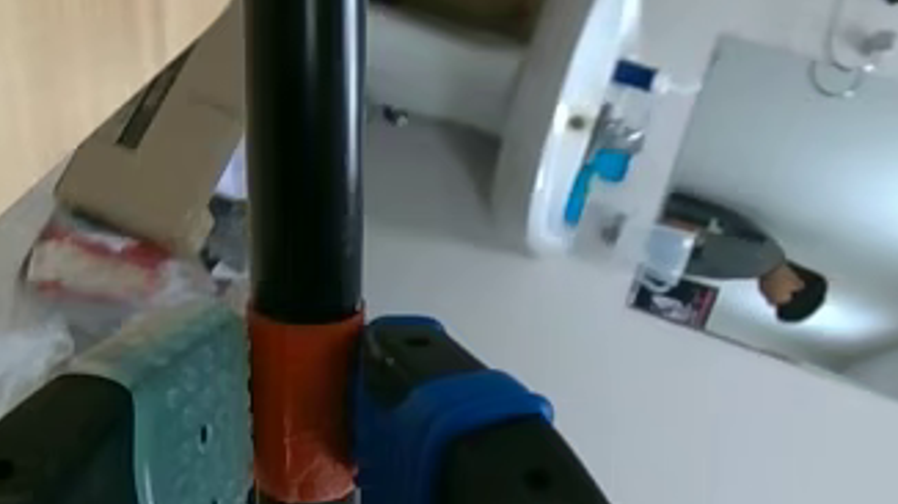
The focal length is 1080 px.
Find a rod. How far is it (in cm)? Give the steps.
Location: (307, 78)
Edge pixels: (252, 319), (362, 319)
Size in pixels = 362 − 252 = 110 px
Physical size ≈ 1.2 cm
Depth = focal length × physical size / size in pixels = 1080 × 1.2 / 110 = 11.8 cm
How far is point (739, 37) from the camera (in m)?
2.226
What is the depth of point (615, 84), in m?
2.201
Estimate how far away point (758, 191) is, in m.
2.205
